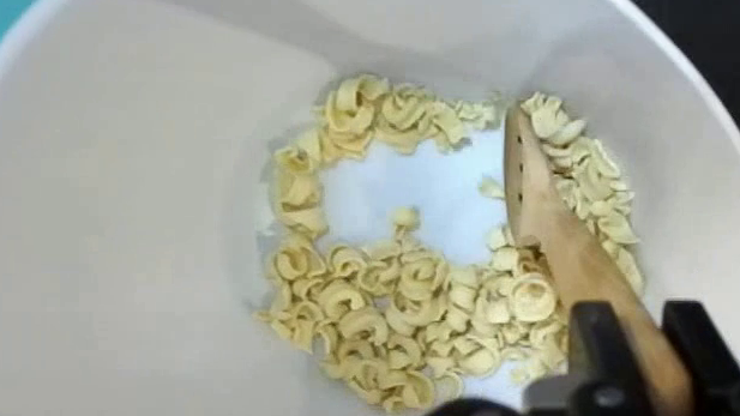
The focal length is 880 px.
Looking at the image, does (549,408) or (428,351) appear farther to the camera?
(428,351)

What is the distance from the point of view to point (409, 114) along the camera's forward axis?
0.415 m

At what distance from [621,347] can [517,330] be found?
28.6 centimetres

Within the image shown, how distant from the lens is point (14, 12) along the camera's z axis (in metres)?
0.293

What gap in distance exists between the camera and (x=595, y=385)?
12.7 centimetres

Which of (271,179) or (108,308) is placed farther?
(271,179)

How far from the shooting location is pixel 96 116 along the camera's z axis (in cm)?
36.3

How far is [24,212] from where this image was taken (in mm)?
348

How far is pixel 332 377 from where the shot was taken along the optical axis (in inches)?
17.85

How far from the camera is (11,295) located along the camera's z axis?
347 millimetres

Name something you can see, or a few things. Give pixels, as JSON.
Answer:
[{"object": "spoon", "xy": [577, 252]}]

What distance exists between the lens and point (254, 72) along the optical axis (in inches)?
15.53

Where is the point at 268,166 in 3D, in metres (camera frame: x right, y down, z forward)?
(-0.048, -0.020, 0.437)

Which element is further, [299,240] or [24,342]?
[299,240]

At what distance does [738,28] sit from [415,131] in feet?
0.513

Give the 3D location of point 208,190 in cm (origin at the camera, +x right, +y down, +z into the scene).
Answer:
(-7.5, -0.8, 43.2)

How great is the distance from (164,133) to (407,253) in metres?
0.123

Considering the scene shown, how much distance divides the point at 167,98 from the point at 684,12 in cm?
23.2
